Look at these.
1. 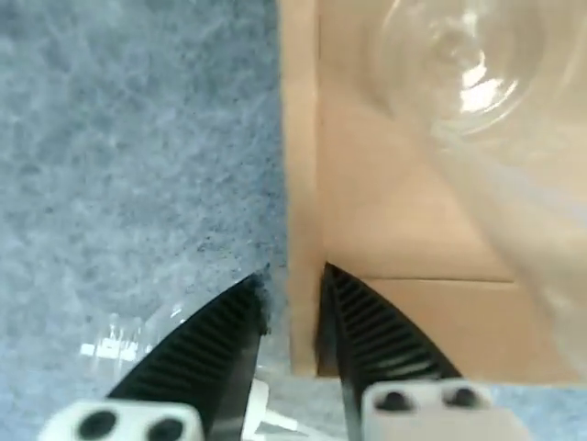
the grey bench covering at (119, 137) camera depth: 110 mm.
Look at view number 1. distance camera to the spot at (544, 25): 94 mm.
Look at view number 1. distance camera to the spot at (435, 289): 127 mm.
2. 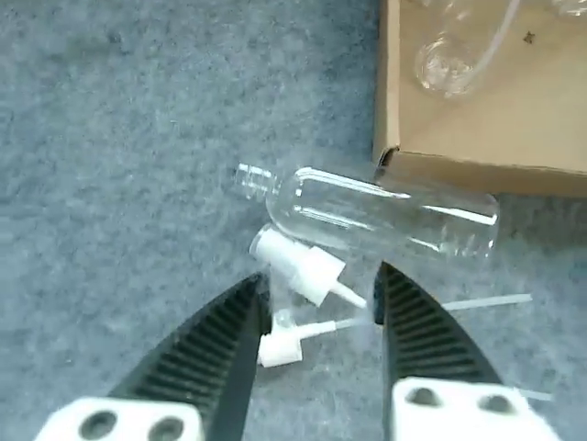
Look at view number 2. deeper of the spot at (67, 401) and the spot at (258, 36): The spot at (258, 36).
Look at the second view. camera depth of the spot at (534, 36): 229 mm.
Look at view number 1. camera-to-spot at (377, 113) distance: 105 mm.
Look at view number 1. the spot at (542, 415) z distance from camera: 167 mm.
